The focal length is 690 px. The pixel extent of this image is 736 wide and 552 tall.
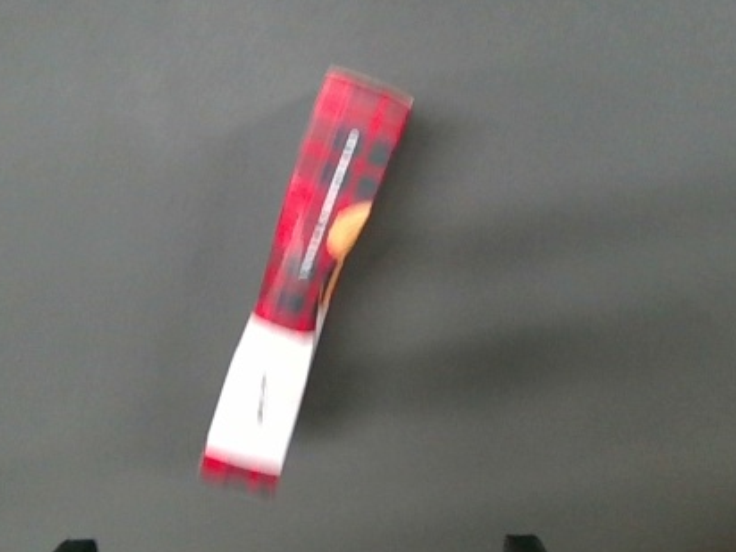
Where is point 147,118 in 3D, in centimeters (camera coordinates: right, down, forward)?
(-12.9, -9.1, 40.7)

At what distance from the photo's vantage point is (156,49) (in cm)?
39.9

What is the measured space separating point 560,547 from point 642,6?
1.146 ft

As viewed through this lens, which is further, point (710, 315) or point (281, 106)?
point (710, 315)

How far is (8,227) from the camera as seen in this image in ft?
1.37

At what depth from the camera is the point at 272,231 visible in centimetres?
42.3

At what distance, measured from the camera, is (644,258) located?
1.420ft

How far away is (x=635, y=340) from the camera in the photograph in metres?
0.44

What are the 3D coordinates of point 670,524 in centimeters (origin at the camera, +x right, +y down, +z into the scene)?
(21.0, 17.2, 47.4)

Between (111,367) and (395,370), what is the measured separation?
0.18m

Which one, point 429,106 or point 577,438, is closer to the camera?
point 429,106

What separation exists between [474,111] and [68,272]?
26.4cm

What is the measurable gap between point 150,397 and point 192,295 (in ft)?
0.25

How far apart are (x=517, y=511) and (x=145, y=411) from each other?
0.853 feet

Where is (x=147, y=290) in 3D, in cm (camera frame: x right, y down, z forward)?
(-13.8, 0.9, 42.9)

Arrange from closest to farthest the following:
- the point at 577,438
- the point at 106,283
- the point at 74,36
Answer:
the point at 74,36, the point at 106,283, the point at 577,438

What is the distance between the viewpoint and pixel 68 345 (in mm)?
435

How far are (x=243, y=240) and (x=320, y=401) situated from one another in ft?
0.38

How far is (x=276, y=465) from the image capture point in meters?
0.35

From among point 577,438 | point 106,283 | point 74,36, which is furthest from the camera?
point 577,438

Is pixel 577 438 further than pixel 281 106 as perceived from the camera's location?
Yes

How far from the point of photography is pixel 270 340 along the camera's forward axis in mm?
328

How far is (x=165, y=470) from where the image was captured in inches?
17.93
